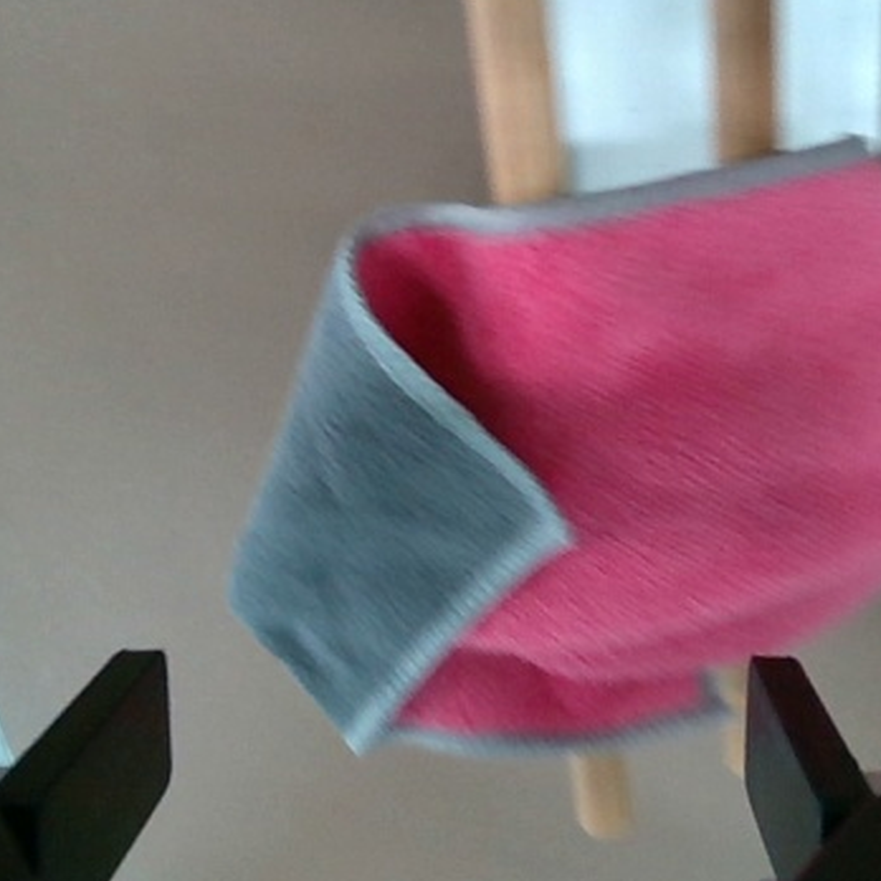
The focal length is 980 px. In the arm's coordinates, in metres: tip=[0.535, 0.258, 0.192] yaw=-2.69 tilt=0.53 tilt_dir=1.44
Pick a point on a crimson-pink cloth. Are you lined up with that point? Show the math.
Crimson-pink cloth: pixel (732, 386)
Where the gripper would land: (532, 515)
Error right in the picture ≈ 0.035 m
Error up in the picture ≈ 0.022 m
Picture right, in the arm's axes = (cos(yaw), sin(yaw)) = (cos(-2.69), sin(-2.69)) = (-0.900, -0.436)
Picture up, in the arm's axes = (-sin(yaw), cos(yaw)) = (0.436, -0.900)
Move = error right × picture right + error up × picture up = 0.035 × (-0.900, -0.436) + 0.022 × (0.436, -0.900) = (-0.022, -0.035) m
Goal = tip + move = (0.535, 0.258) + (-0.022, -0.035) = (0.513, 0.223) m
Distance to move = √((-0.022)² + (-0.035)²) = 0.041 m
Lined up (within 0.02 m)? 0.041 ≥ 0.02, so no
